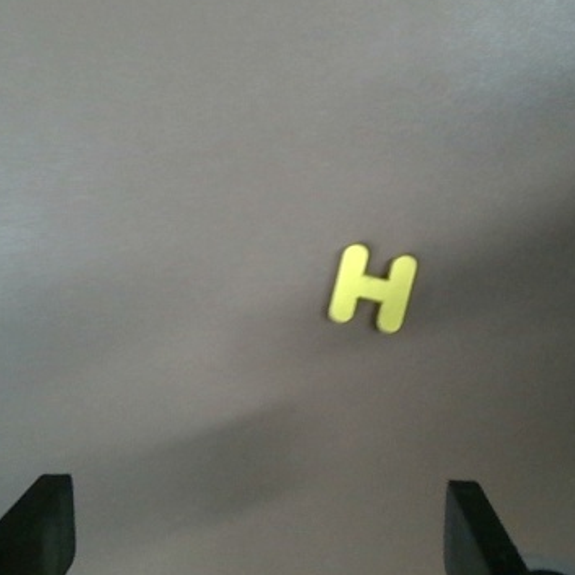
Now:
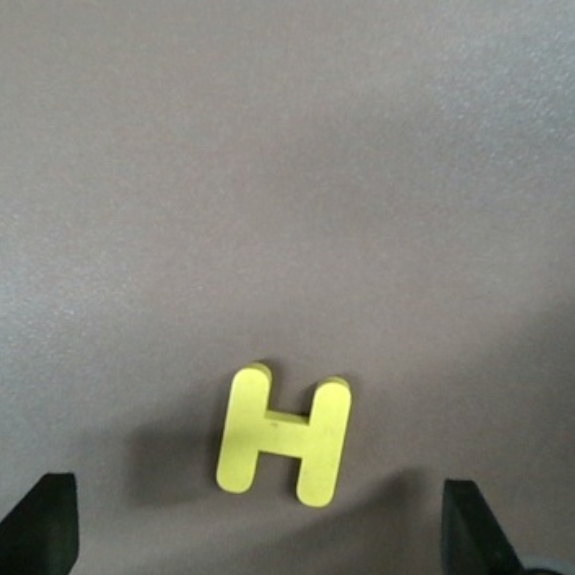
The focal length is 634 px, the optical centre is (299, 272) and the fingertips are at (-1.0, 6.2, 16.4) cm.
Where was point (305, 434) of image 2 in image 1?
[386, 287]
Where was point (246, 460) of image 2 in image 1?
[349, 302]
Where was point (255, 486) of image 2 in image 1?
[355, 317]
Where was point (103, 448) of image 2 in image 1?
[256, 297]
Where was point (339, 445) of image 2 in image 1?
[407, 295]
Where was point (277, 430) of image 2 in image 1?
[369, 285]
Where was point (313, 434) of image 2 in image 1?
[391, 287]
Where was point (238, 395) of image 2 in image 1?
[346, 263]
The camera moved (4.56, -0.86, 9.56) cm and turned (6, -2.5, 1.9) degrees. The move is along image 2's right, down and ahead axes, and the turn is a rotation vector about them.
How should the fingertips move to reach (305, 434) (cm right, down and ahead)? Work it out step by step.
In image 1: (386, 287)
Lens distortion: small
Corrected for the turn = (386, 287) rotated by (-6, 2.5, -1.9) degrees = (417, 351)
Parallax in x = 417 - 305 = 112 px
Pixels from centre = 417 - 299 = 118 px
Depth = (focal length * move right - pixels from centre * move ahead) / parallax = (634 * 4.56 - 118 * 9.56) / 112 = (2891.04 - 1128.08) / 112 = 1762.96 / 112 = 15.7 cm
Right of the camera = (x - centre x) * depth / focal length = (305 - 299) * 15.7 / 634 = 0.1 cm
Down from the camera = (y - centre y) * depth / focal length = (434 - 272) * 15.7 / 634 = 4.0 cm
From the fingertips = (right, down, depth) - fingertips = (0.1, 4.0, 15.7) - (-1.0, 6.2, 16.4) = (1.1, -2.2, -0.7) cm
If I closed now, would that point be between the fingertips? no
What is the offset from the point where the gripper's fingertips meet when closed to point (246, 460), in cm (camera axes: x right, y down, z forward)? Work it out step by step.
In image 1: (349, 302)
Lens distortion: small
Corrected for the turn = (349, 302) rotated by (-6, 2.5, -1.9) degrees = (380, 367)
Parallax in x = 380 - 246 = 134 px
Pixels from centre = 380 - 299 = 81 px
Depth = (focal length * move right - pixels from centre * move ahead) / parallax = (634 * 4.56 - 81 * 9.56) / 134 = (2891.04 - 774.36) / 134 = 2116.68 / 134 = 15.8 cm
Right of the camera = (x - centre x) * depth / focal length = (246 - 299) * 15.8 / 634 = -1.3 cm
Down from the camera = (y - centre y) * depth / focal length = (460 - 272) * 15.8 / 634 = 4.7 cm
From the fingertips = (right, down, depth) - fingertips = (-1.3, 4.7, 15.8) - (-1.0, 6.2, 16.4) = (-0.3, -1.5, -0.6) cm
If I closed now, would that point be between the fingertips? maybe
